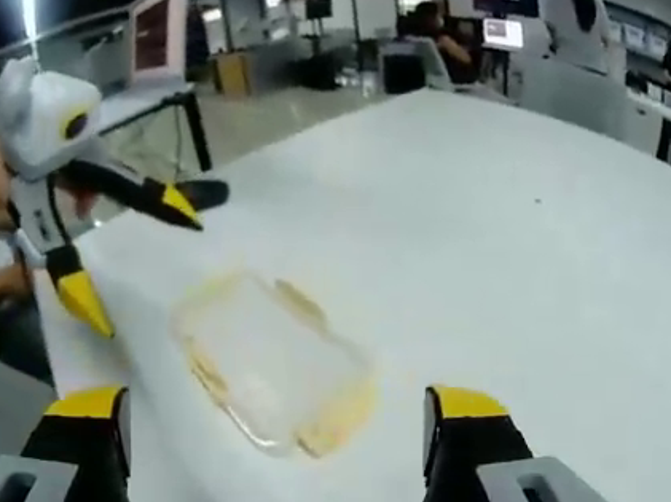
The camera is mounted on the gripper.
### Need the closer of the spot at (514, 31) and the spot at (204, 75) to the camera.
The spot at (514, 31)

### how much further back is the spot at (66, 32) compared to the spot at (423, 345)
~277.3cm

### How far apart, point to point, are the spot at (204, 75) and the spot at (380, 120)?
~496.9cm

